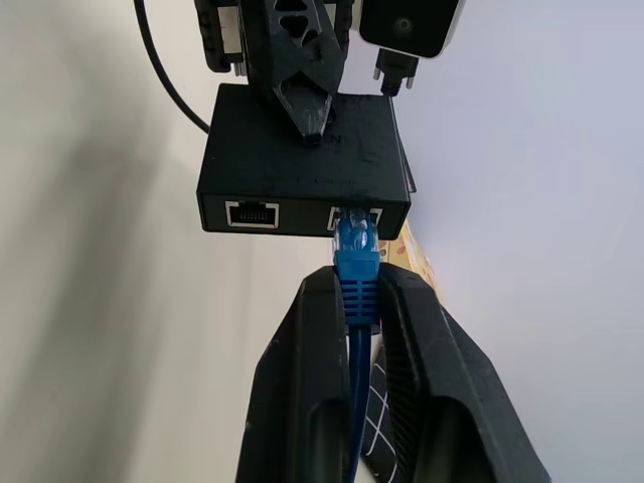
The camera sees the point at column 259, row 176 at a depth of 11.2 cm.
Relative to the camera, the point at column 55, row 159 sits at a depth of 20.6 cm.
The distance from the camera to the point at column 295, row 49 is 13.1 cm.
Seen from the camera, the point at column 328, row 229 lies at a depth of 11.9 cm.
